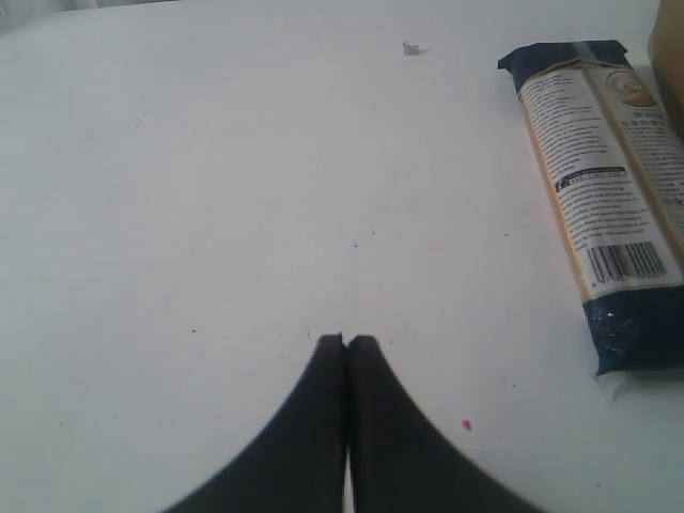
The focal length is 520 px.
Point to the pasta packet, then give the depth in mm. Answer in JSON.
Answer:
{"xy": [604, 192], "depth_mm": 315}

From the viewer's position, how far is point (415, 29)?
0.55 metres

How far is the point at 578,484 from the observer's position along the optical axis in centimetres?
22.5

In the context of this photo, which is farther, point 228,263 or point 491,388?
point 228,263

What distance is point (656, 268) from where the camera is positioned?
27.0cm

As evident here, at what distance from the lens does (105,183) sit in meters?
0.41

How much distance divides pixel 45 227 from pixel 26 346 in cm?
10.8

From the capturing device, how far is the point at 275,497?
0.06 metres

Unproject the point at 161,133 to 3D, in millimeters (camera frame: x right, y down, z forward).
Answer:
(-154, -86, 456)

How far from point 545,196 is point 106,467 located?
0.30 m

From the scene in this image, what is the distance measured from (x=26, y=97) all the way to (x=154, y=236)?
0.932ft

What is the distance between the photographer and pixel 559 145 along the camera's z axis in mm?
356

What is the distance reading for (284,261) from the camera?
0.33 meters

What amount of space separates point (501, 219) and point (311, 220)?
125mm

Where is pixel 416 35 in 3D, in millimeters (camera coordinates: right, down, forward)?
(78, -201, 539)

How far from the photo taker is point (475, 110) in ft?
1.42

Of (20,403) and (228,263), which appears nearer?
(20,403)

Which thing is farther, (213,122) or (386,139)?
(213,122)
